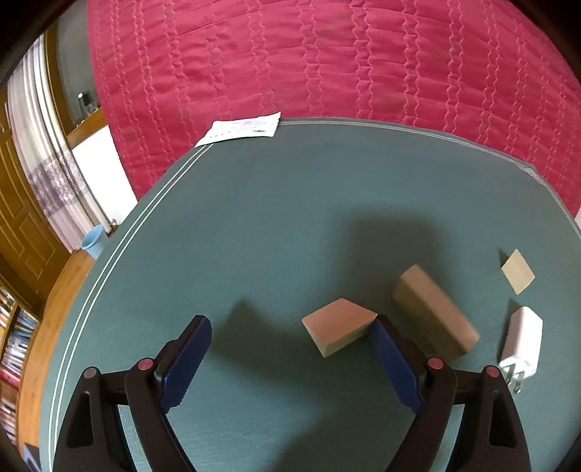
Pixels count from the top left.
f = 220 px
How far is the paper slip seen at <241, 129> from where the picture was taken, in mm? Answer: The camera is 351 mm from the paper slip seen at <241, 129>.
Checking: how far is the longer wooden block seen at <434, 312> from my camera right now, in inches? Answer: It's roughly 3.8 in from the lens.
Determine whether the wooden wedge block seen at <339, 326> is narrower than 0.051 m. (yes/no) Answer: Yes
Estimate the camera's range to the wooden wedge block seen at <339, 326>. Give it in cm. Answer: The camera is 10.8 cm from the wooden wedge block seen at <339, 326>.
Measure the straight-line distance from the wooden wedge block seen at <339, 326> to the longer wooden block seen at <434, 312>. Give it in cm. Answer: Just about 5.2 cm.
